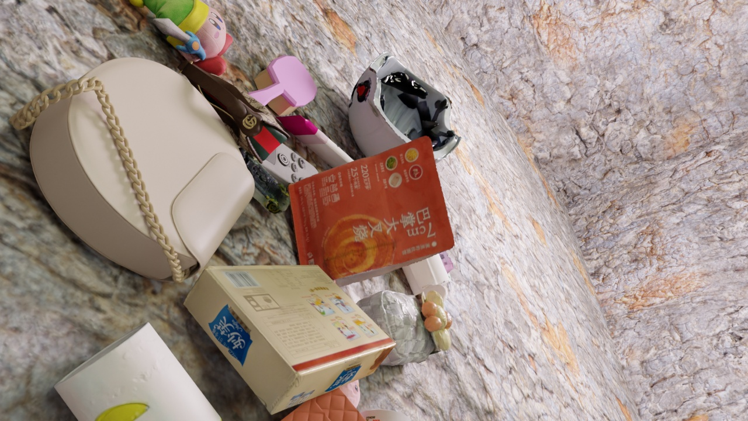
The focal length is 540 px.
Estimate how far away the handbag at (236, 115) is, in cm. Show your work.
Opposite edges: (182, 61), (268, 156)
Physical size ≈ 16.2 cm
Size in the image = √((268 − 182)² + (156 − 61)²) = 128 px
Depth = focal length × physical size ÷ size in the image = 540 × 16.2 ÷ 128 = 68.3 cm
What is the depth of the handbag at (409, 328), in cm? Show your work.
Opposite edges: (366, 314), (448, 314)
Physical size ≈ 12.4 cm
Size in the image = 448 − 366 = 82 px
Depth = focal length × physical size ÷ size in the image = 540 × 12.4 ÷ 82 = 81.7 cm
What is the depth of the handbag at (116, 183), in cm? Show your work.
Opposite edges: (84, 74), (199, 271)
Physical size ≈ 23.3 cm
Size in the image = √((199 − 84)² + (271 − 74)²) = 228 px
Depth = focal length × physical size ÷ size in the image = 540 × 23.3 ÷ 228 = 55.2 cm
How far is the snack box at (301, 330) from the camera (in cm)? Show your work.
Opposite edges: (213, 266), (318, 396)
Physical size ≈ 18.8 cm
Size in the image = √((318 − 213)² + (396 − 266)²) = 167 px
Depth = focal length × physical size ÷ size in the image = 540 × 18.8 ÷ 167 = 60.8 cm
